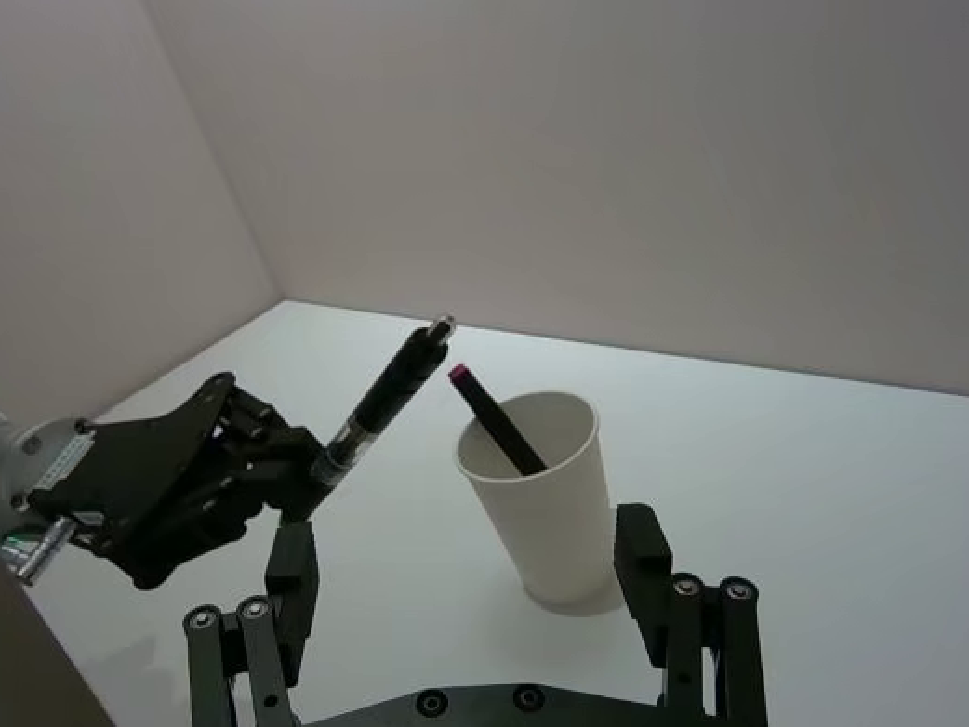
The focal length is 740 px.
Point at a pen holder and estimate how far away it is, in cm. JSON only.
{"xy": [553, 519], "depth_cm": 41.8}
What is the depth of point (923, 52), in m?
0.41
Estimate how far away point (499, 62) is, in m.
0.62
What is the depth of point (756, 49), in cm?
47.4
